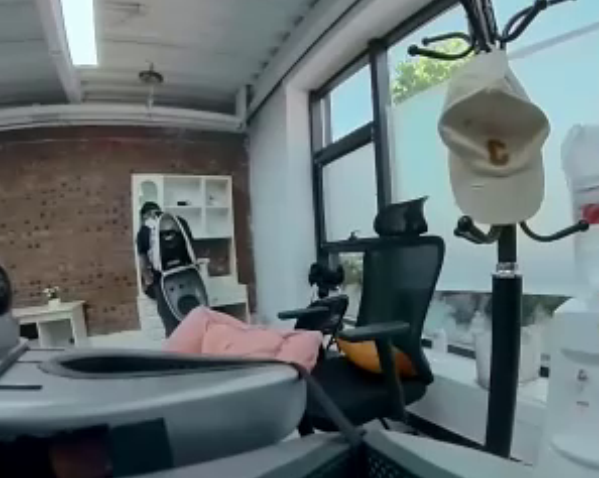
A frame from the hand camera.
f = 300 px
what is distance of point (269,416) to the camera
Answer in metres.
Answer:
0.085 metres
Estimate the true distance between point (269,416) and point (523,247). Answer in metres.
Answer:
1.540 metres
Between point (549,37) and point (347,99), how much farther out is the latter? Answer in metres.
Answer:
1.471 metres
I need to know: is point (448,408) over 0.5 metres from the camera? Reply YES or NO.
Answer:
YES
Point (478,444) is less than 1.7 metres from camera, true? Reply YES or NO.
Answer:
YES
